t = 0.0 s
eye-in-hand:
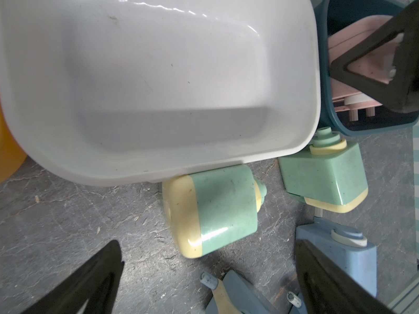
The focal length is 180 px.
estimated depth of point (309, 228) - 26 centimeters
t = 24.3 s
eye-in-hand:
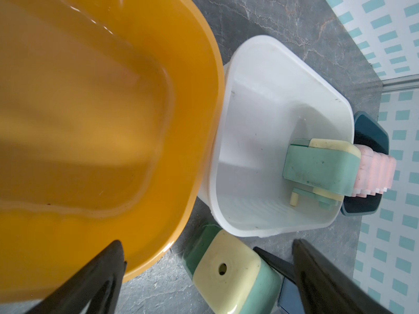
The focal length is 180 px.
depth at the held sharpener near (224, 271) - 17 centimeters
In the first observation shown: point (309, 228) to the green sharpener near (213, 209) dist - 21 centimeters
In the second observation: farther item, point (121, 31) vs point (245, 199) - Point (245, 199)
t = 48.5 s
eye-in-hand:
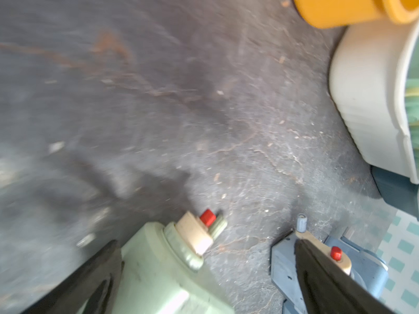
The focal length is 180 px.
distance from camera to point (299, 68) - 17 centimeters
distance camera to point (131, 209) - 12 centimeters
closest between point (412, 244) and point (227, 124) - Point (227, 124)
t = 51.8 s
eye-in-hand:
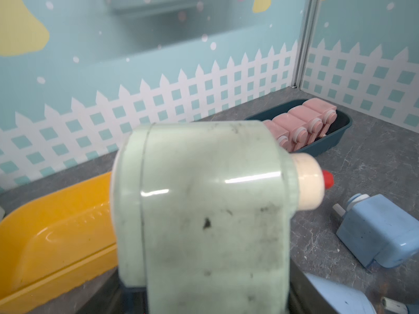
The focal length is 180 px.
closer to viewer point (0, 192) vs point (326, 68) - Point (0, 192)
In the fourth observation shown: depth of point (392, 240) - 21 centimeters
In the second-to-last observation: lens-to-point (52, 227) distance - 10 centimeters
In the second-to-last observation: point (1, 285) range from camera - 10 centimeters
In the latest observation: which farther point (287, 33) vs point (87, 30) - Point (287, 33)
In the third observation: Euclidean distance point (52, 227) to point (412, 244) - 89 centimeters
